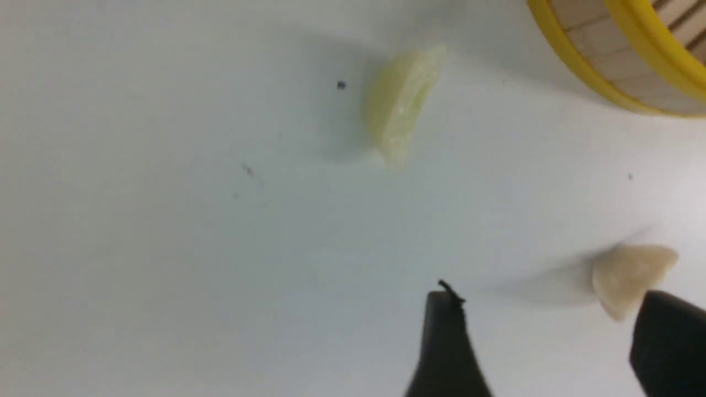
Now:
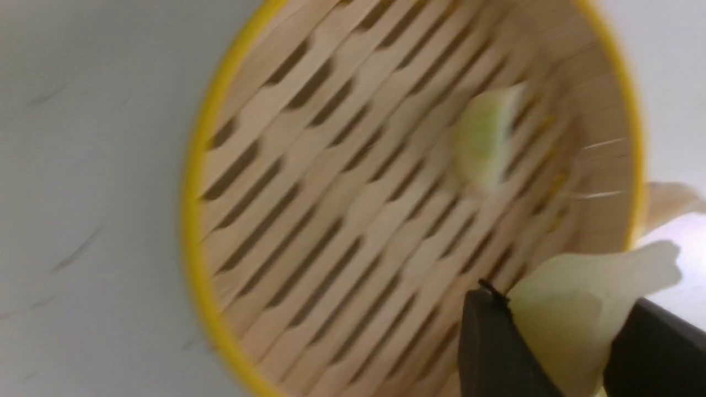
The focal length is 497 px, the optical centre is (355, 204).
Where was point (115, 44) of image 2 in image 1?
out of view
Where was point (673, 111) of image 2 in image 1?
out of view
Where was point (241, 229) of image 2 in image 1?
out of view
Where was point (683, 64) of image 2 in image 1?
out of view
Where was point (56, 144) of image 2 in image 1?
out of view
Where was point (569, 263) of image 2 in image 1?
moved
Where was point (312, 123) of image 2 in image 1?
out of view
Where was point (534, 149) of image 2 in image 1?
out of view
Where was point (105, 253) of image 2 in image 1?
out of view
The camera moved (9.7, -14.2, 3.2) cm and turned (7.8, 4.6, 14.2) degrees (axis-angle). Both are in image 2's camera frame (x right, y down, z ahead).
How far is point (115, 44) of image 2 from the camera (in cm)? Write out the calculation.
Match in image 1: out of view, so can't triangulate
Depth ≈ 24.1 cm
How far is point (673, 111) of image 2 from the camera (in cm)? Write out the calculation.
Match in image 1: out of view, so can't triangulate
Depth ≈ 34.2 cm
